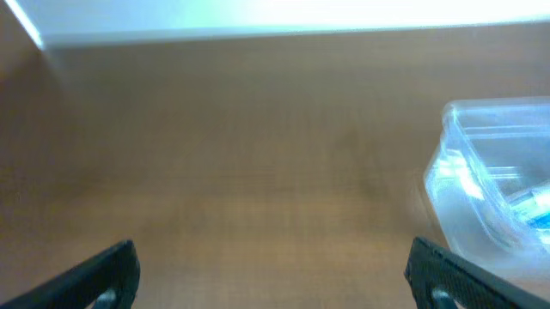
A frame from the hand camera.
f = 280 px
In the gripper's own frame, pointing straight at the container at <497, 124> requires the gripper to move down.
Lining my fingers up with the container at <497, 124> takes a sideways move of 22.0 centimeters right.
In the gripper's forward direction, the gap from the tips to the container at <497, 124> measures 19.0 centimeters.
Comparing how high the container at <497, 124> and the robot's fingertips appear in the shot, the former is higher.
